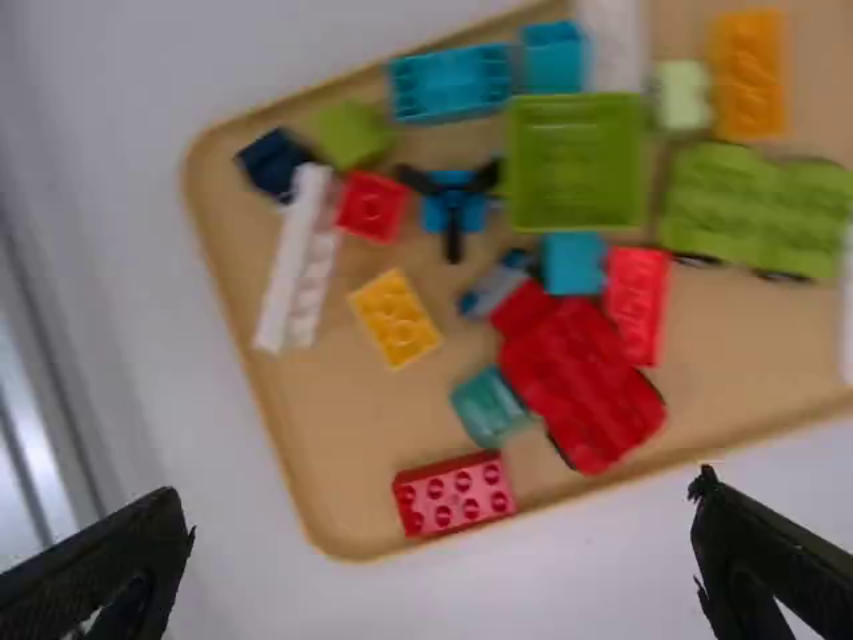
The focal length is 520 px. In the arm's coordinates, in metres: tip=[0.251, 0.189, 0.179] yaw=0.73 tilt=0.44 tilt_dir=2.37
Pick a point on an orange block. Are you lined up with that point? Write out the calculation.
Orange block: pixel (749, 75)
Where the gripper would land: (451, 376)
Error right in the picture ≈ 0.153 m
Error up in the picture ≈ 0.157 m
Picture right, in the arm's axes = (cos(yaw), sin(yaw)) = (cos(0.73), sin(0.73)) = (0.745, 0.667)
Picture up, in the arm's axes = (-sin(yaw), cos(yaw)) = (-0.667, 0.745)
Move = error right × picture right + error up × picture up = 0.153 × (0.745, 0.667) + 0.157 × (-0.667, 0.745) = (0.009, 0.219) m
Goal = tip + move = (0.251, 0.189) + (0.009, 0.219) = (0.260, 0.408) m
Distance to move = √(0.009² + 0.219²) = 0.219 m
Lined up (within 0.02 m)? 0.219 ≥ 0.02, so no
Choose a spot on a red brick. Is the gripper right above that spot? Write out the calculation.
Red brick: pixel (455, 495)
Where the gripper would land: (451, 376)
Error right in the picture ≈ 0.002 m
Error up in the picture ≈ -0.064 m
Picture right, in the arm's axes = (cos(yaw), sin(yaw)) = (cos(0.73), sin(0.73)) = (0.745, 0.667)
Picture up, in the arm's axes = (-sin(yaw), cos(yaw)) = (-0.667, 0.745)
Move = error right × picture right + error up × picture up = 0.002 × (0.745, 0.667) + (-0.064) × (-0.667, 0.745) = (0.044, -0.046) m
Goal = tip + move = (0.251, 0.189) + (0.044, -0.046) = (0.295, 0.143) m
Distance to move = √(0.044² + (-0.046)²) = 0.064 m
Lined up (within 0.02 m)? 0.064 ≥ 0.02, so no
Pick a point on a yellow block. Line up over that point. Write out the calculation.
Yellow block: pixel (395, 316)
Where the gripper would land: (451, 376)
Error right in the picture ≈ -0.029 m
Error up in the picture ≈ 0.035 m
Picture right, in the arm's axes = (cos(yaw), sin(yaw)) = (cos(0.73), sin(0.73)) = (0.745, 0.667)
Picture up, in the arm's axes = (-sin(yaw), cos(yaw)) = (-0.667, 0.745)
Move = error right × picture right + error up × picture up = -0.029 × (0.745, 0.667) + 0.035 × (-0.667, 0.745) = (-0.045, 0.007) m
Goal = tip + move = (0.251, 0.189) + (-0.045, 0.007) = (0.206, 0.196) m
Distance to move = √((-0.045)² + 0.007²) = 0.046 m
Already lined up (within 0.02 m)? 0.046 ≥ 0.02, so no
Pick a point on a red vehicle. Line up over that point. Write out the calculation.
Red vehicle: pixel (587, 387)
Where the gripper would land: (451, 376)
Error right in the picture ≈ 0.070 m
Error up in the picture ≈ -0.001 m
Picture right, in the arm's axes = (cos(yaw), sin(yaw)) = (cos(0.73), sin(0.73)) = (0.745, 0.667)
Picture up, in the arm's axes = (-sin(yaw), cos(yaw)) = (-0.667, 0.745)
Move = error right × picture right + error up × picture up = 0.070 × (0.745, 0.667) + (-0.001) × (-0.667, 0.745) = (0.053, 0.046) m
Goal = tip + move = (0.251, 0.189) + (0.053, 0.046) = (0.304, 0.235) m
Distance to move = √(0.053² + 0.046²) = 0.070 m
Already lined up (within 0.02 m)? 0.070 ≥ 0.02, so no
